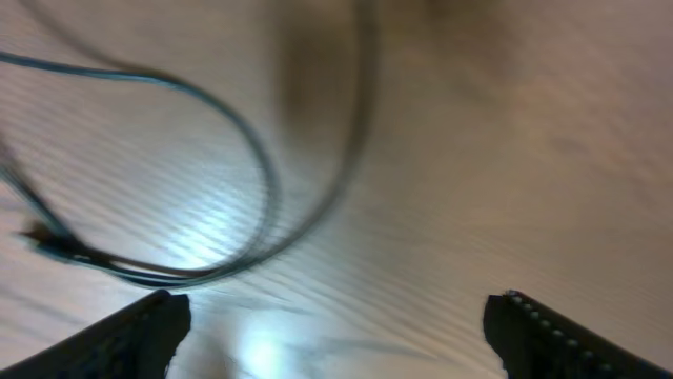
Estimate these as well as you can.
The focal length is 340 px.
What depth would a depth sensor at the camera report for the surface at (552, 337)? Seen from the camera, the surface at (552, 337) lies at a depth of 0.073 metres.
Camera-to-surface at (64, 39) range? From the lens, the surface at (64, 39) is about 0.187 metres away.
i need the depth for the surface at (93, 335) In camera coordinates, the surface at (93, 335) has a depth of 0.067 metres.
How much larger is the depth of the surface at (97, 318) than that of the surface at (129, 311)? The range offset of the surface at (97, 318) beyond the surface at (129, 311) is 0.147 metres.
How far is the surface at (253, 79) from where the picture was taken? Seen from the camera, the surface at (253, 79) lies at a depth of 0.203 metres.
distance from camera to the surface at (428, 57)? The surface at (428, 57) has a depth from the camera of 0.213 metres.
